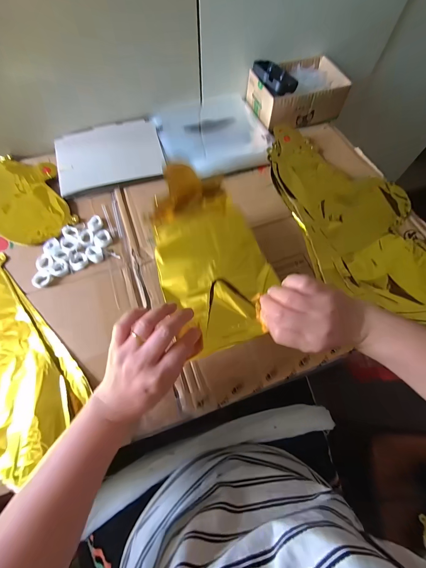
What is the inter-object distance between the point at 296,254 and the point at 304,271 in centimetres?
3.3

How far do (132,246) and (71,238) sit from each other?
4.14 inches

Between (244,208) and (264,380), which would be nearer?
(264,380)

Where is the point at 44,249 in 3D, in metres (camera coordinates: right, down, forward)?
(-0.285, -0.058, 0.414)

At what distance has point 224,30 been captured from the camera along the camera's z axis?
62.7 centimetres

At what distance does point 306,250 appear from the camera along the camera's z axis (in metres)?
0.421

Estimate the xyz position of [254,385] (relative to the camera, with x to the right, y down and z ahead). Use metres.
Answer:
(0.058, 0.142, 0.340)

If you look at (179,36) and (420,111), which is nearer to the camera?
(179,36)

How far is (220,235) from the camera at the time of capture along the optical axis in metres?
0.346

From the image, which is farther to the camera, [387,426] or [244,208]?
[387,426]

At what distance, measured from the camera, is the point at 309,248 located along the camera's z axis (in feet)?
1.386

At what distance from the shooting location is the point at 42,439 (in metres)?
0.304

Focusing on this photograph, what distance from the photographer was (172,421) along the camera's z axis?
12.78 inches

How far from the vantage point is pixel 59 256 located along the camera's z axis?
409 mm

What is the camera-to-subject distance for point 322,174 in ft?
1.597

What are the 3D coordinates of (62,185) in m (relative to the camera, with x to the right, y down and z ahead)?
(-0.289, -0.188, 0.469)

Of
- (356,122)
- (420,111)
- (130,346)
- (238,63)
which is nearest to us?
(130,346)

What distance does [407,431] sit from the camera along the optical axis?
70.9cm

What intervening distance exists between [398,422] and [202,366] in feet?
2.451

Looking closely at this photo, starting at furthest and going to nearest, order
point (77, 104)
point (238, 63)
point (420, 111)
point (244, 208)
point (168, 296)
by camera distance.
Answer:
point (420, 111)
point (238, 63)
point (77, 104)
point (244, 208)
point (168, 296)

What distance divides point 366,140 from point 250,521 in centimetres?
156.8

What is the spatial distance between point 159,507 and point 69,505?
0.714 ft

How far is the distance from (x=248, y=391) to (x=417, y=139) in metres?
1.366
